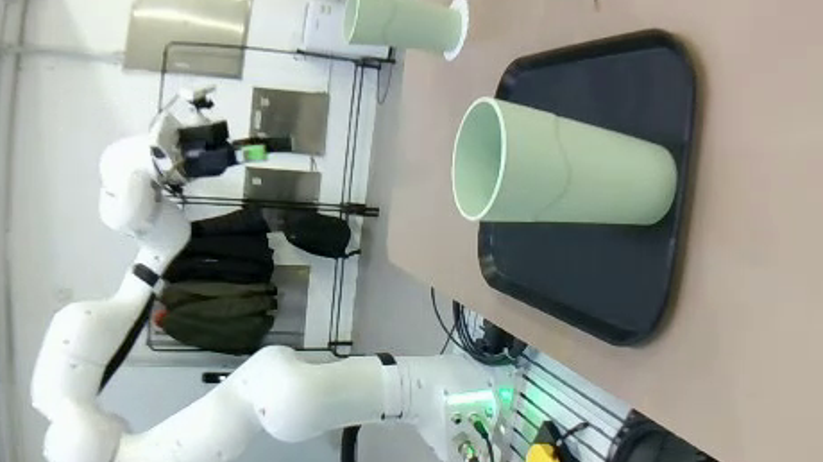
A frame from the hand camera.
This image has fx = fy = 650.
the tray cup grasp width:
7.5 centimetres
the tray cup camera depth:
42.4 centimetres
